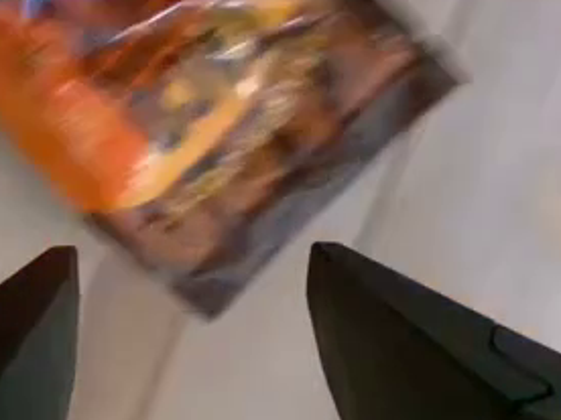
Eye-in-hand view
Is pixel column 460, row 80 farther from the camera than pixel column 82, row 226, or is it the other way around? Answer: pixel column 460, row 80
From this vantage point, how far off is pixel column 257, row 124? A rough figure will do. Answer: roughly 14 cm
In this picture, how far from the camera is pixel column 163, row 96? A rough figure will do. Answer: roughly 13 cm
From the camera, how far is pixel column 462, row 216? A rough figure will do. Answer: roughly 17 cm
